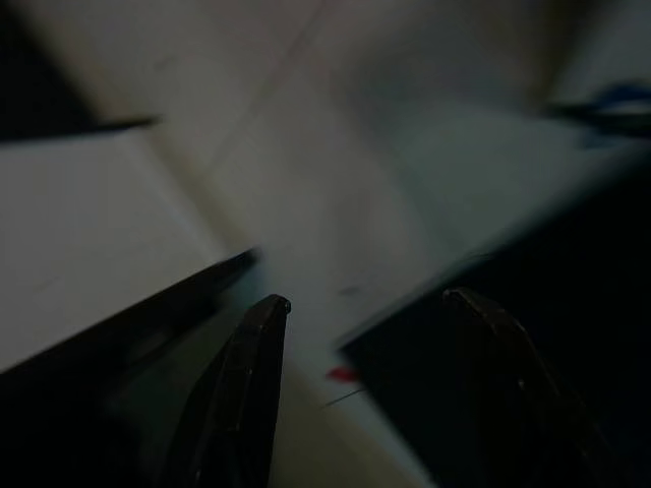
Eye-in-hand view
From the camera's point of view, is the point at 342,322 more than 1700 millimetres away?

no

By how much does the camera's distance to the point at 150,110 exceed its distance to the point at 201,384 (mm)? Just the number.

792

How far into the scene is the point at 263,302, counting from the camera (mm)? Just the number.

103

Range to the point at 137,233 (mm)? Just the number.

768

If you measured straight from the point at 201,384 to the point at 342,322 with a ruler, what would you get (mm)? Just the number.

736

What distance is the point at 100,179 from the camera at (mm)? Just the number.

768

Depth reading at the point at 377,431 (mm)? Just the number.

822

